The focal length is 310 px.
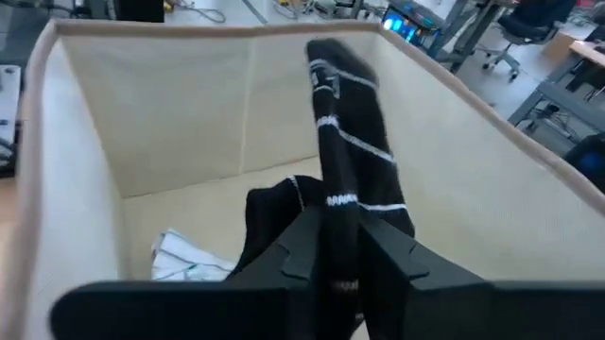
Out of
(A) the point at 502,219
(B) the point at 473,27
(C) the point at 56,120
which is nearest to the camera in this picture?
(C) the point at 56,120

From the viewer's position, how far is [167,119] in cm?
27.4

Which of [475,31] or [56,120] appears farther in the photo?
[475,31]

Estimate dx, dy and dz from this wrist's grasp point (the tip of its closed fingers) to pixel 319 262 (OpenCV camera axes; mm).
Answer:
(-6, 4, -34)

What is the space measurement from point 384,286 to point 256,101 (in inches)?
10.41

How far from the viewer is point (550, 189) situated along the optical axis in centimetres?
21.1

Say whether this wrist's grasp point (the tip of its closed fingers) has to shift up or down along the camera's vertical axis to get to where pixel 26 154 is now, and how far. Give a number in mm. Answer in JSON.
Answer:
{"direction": "up", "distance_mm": 25}

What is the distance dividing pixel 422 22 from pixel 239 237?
8.661ft

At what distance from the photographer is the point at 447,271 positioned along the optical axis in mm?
62

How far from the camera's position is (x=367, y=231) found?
81 mm

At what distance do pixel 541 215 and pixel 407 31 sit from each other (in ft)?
8.616

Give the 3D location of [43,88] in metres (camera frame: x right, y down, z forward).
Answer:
(-0.140, -0.044, 0.164)

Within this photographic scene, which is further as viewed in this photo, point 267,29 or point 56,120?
point 267,29

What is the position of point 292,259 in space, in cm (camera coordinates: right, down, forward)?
(-0.2, 1.9, 6.6)

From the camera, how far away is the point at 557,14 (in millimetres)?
2888

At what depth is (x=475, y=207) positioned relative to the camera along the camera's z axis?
0.844ft

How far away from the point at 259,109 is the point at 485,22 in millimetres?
3165

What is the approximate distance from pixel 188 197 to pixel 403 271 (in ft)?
1.032

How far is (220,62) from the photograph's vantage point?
0.263 m

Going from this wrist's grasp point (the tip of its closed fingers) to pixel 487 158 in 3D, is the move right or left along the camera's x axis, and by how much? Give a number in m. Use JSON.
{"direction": "right", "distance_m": 0.138}

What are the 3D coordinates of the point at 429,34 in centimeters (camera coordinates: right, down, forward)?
(102.4, -109.1, 244.5)

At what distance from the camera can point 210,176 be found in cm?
35.0

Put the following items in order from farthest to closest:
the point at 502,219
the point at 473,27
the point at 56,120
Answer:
the point at 473,27, the point at 502,219, the point at 56,120

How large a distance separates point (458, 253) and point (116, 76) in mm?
325

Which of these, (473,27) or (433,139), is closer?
(433,139)

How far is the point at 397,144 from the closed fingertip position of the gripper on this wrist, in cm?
23.5

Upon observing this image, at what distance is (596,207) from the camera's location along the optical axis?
19.2 centimetres
